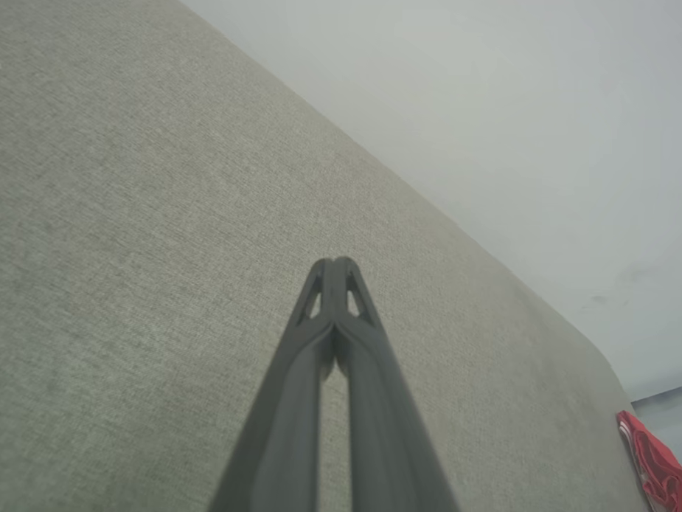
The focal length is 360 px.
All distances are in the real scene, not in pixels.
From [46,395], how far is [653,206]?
2.930ft

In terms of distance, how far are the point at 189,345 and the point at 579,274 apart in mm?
862

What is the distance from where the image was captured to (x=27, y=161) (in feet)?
0.583

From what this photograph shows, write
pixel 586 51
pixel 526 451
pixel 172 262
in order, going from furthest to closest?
pixel 586 51
pixel 526 451
pixel 172 262

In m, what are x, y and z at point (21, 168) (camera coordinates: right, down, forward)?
(-0.156, -0.043, 0.174)

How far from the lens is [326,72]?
578 millimetres

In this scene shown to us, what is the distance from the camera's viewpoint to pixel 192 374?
17.5 centimetres

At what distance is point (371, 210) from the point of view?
0.360 metres

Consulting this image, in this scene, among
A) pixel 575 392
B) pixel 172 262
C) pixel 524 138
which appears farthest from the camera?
pixel 524 138

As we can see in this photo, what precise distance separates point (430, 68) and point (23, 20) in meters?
0.500

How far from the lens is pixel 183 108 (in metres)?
0.270

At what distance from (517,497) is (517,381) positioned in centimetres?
10.9

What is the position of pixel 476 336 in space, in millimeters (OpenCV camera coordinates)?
(132, 78, 351)

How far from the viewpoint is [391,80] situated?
571 mm

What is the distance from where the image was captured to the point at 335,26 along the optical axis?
53.2 centimetres

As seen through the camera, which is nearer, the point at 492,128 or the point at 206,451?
the point at 206,451

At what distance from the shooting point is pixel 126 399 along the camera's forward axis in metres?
0.156

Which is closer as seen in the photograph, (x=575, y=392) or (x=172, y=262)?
(x=172, y=262)

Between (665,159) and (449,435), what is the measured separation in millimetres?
669

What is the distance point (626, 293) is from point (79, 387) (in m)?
1.011

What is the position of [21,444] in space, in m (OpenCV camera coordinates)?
(-0.116, 0.069, 0.131)

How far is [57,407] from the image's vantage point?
5.55 inches

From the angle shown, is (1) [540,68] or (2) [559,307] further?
(2) [559,307]
